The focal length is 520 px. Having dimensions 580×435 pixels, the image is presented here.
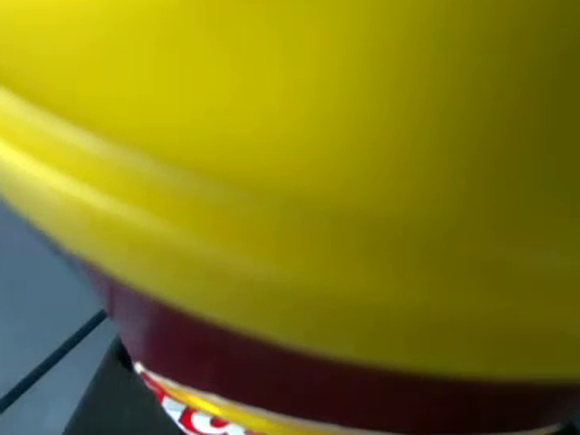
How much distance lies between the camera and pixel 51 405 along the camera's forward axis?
22.4 cm

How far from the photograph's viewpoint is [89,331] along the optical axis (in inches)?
9.76

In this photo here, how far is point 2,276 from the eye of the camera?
10.42 inches

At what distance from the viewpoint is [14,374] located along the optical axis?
0.23 metres

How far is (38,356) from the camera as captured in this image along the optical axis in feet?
0.78
